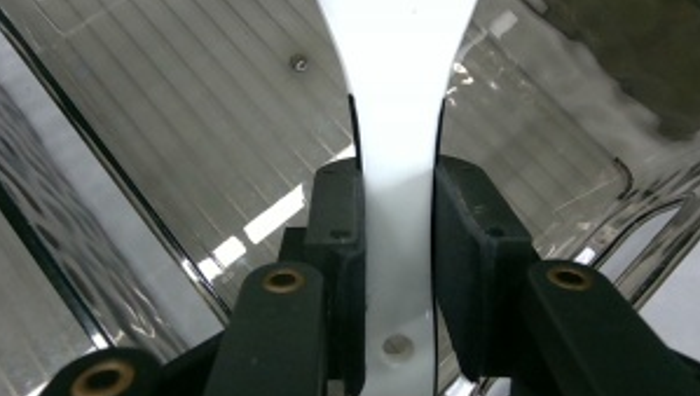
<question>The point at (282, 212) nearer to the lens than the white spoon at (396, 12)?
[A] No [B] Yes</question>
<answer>A</answer>
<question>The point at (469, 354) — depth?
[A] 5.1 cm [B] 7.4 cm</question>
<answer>B</answer>
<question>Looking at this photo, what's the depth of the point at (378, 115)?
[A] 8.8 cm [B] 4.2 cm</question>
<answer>A</answer>
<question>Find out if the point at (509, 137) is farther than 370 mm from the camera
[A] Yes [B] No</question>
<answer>B</answer>
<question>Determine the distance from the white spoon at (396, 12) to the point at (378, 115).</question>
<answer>1.8 cm</answer>
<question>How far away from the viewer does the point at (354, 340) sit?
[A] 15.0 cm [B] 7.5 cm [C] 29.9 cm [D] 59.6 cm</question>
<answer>B</answer>
